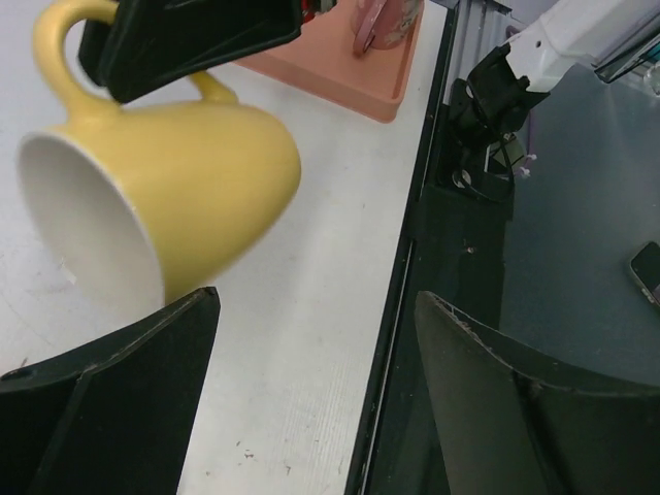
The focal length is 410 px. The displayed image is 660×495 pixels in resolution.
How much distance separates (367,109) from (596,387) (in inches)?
21.71

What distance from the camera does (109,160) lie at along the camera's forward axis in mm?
125

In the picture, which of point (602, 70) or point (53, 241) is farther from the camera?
point (602, 70)

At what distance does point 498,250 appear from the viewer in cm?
56.1

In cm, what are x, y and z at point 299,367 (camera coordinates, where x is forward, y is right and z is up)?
(45.0, -3.1, -12.8)

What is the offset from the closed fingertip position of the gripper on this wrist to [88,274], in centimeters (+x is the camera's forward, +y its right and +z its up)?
(1.4, -9.3, 0.8)

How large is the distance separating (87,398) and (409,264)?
47.7cm

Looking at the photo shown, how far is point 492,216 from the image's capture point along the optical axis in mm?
576

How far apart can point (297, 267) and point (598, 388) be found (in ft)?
1.407

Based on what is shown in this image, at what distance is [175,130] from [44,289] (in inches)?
14.31

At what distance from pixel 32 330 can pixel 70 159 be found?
0.345 meters

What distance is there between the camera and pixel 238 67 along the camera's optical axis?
0.547m

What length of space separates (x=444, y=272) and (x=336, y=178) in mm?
187

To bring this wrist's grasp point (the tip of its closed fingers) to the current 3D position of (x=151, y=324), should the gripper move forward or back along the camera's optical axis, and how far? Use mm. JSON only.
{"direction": "back", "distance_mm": 44}

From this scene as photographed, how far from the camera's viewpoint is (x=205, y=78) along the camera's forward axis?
179mm

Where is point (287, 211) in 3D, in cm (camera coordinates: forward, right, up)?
(50.2, -5.0, 5.0)

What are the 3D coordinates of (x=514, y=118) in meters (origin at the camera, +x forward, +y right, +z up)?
(0.507, 0.234, 0.169)

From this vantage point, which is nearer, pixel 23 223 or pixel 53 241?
pixel 53 241

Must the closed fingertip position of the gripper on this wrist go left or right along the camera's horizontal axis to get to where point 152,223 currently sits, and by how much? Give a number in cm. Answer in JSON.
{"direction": "left", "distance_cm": 5.1}

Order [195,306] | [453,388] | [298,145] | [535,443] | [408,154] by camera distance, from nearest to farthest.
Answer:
[535,443]
[453,388]
[195,306]
[298,145]
[408,154]

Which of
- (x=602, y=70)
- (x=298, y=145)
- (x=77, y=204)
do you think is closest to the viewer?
(x=77, y=204)

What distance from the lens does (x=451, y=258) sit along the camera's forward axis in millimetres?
538

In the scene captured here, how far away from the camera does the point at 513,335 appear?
0.528 metres

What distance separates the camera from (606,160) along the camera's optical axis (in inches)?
26.39

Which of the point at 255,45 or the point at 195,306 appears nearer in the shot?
the point at 195,306

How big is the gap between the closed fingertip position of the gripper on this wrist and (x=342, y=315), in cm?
33.6

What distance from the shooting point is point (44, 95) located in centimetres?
47.1
